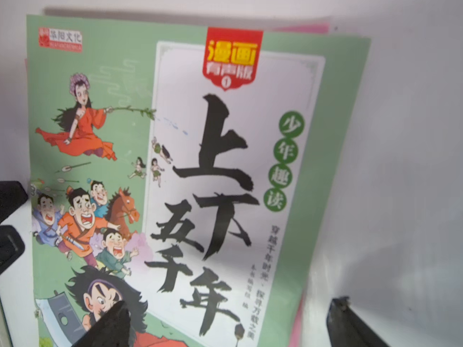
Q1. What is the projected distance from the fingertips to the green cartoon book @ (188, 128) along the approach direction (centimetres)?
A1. approx. 4.5 cm

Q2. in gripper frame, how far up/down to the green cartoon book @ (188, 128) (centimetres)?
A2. up: 5.8 cm

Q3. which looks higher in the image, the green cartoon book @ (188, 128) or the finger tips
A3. the green cartoon book @ (188, 128)

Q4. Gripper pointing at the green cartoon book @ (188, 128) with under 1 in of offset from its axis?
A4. no

